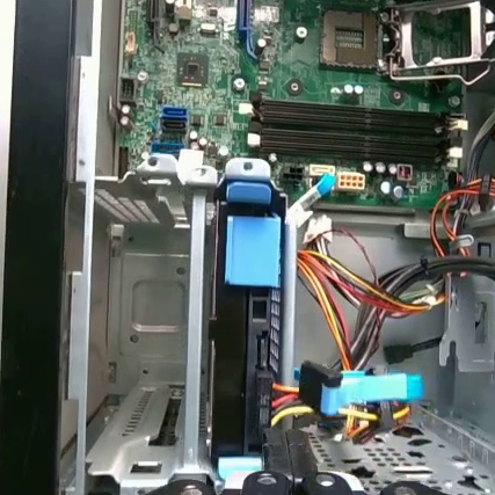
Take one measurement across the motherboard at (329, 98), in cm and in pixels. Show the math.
Actual size: about 24.1 cm
Edges: (117, 98), (461, 98)
Size in the image = 461 - 117 = 344 px
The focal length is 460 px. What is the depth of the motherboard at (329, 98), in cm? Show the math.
Depth = focal length * actual size / size in the image = 460 * 24.1 / 344 = 32.2 cm
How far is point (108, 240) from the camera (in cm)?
31.4
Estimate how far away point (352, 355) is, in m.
0.264
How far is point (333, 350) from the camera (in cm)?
33.7
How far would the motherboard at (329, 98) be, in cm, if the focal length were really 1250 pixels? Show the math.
Depth = focal length * actual size / size in the image = 1250 * 24.1 / 344 = 87.6 cm
